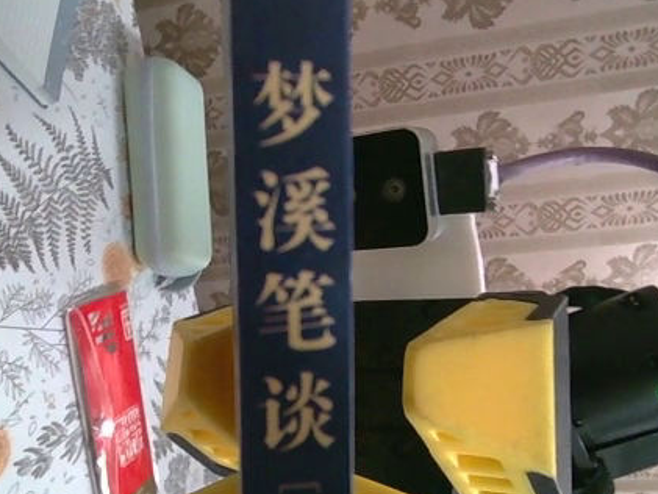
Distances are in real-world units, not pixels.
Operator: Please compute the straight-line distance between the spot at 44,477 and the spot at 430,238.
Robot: approx 27.2 centimeters
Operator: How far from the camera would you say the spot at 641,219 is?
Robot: I'd estimate 58.1 centimeters.
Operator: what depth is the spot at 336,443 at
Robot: Around 5.0 centimeters.
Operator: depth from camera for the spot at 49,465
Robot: Depth: 34.2 centimeters.
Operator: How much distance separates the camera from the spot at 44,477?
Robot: 33.8 centimeters or so.
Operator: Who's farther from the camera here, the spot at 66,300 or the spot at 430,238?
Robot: Farther: the spot at 66,300
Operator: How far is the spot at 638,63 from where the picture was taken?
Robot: About 54.6 centimeters.
